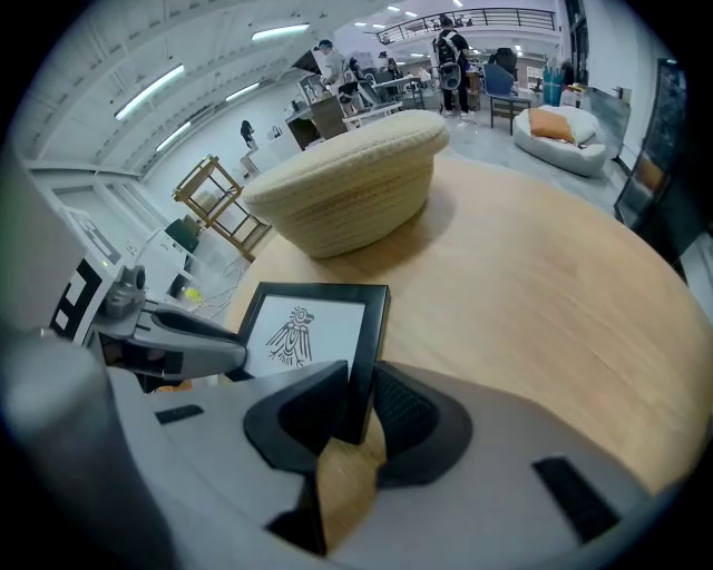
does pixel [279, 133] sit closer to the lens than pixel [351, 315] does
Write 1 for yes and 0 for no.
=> 0
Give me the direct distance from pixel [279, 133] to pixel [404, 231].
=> 191.9 inches.
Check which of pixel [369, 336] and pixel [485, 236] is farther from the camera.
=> Pixel [485, 236].
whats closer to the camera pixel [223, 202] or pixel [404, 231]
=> Pixel [404, 231].
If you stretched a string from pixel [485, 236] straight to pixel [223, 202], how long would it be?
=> 59.0 inches.
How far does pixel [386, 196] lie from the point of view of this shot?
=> 5.2 inches.
